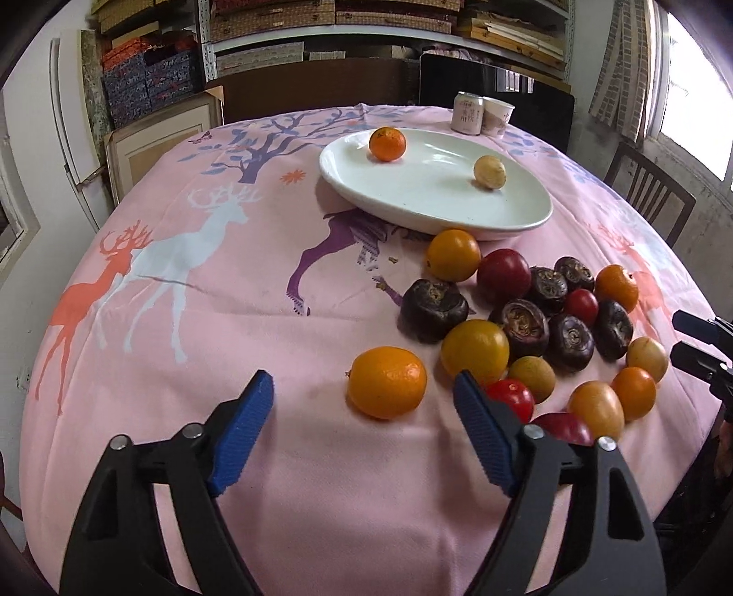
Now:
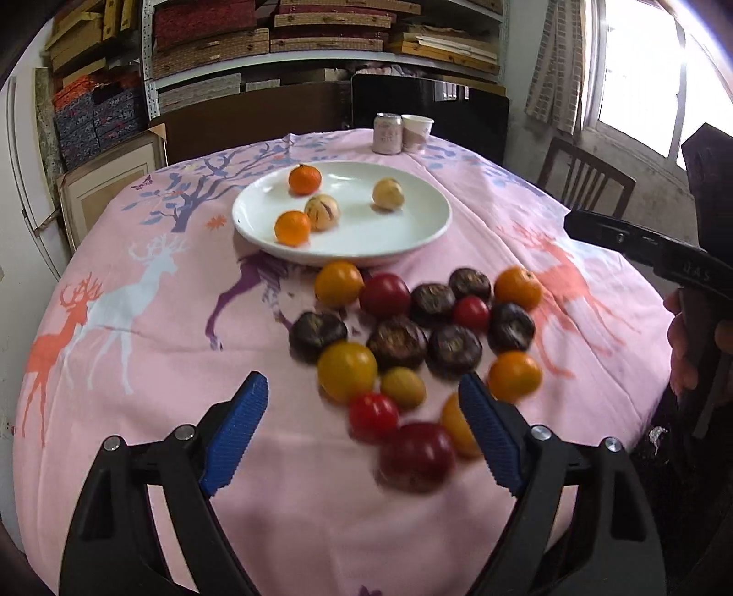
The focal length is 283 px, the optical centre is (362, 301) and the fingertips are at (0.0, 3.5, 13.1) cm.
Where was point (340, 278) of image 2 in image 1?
[457, 247]
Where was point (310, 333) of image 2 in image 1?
[430, 304]
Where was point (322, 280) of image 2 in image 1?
[437, 247]
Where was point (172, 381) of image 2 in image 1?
[239, 349]
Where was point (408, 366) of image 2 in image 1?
[532, 354]
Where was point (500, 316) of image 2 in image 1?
[607, 312]
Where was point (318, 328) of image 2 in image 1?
[438, 300]
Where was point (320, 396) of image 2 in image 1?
[436, 380]
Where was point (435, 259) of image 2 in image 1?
[535, 243]
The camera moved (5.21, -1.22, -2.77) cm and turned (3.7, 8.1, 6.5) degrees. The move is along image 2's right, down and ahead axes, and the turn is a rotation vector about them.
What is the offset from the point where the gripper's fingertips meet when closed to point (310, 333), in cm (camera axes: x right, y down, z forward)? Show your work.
Match in image 1: (430, 304)
Lens distortion: small
Corrected for the turn = (430, 304) rotated by (-3.7, -8.1, -6.5) degrees = (390, 317)
Disparity in x = 390 - 310 = 80 px
Pixels from centre = 390 - 362 = 28 px
Depth = (focal length * move right - pixels from centre * move ahead) / disparity = (283 * 5.21 - 28 * (-2.77)) / 80 = (1474.43 - (-77.56)) / 80 = 1551.99 / 80 = 19.4 cm
Right of the camera = (x - centre x) * depth / focal length = (310 - 362) * 19.4 / 283 = -3.6 cm
Down from the camera = (y - centre y) * depth / focal length = (333 - 301) * 19.4 / 283 = 2.2 cm
From the fingertips = (right, down, depth) - fingertips = (-3.6, 2.2, 19.4) - (0.0, 3.5, 13.1) = (-3.6, -1.3, 6.3) cm
Between the fingers? no
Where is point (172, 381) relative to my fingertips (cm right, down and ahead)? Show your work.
Match in image 1: (239, 349)
Lens distortion: too large to triangulate
Depth: about 16.8 cm
Right of the camera: about -14.1 cm
Down from the camera: about 5.9 cm
From the fingertips = (right, down, depth) - fingertips = (-14.1, 5.9, 16.8) - (0.0, 3.5, 13.1) = (-14.1, 2.4, 3.7) cm
Between the fingers? no
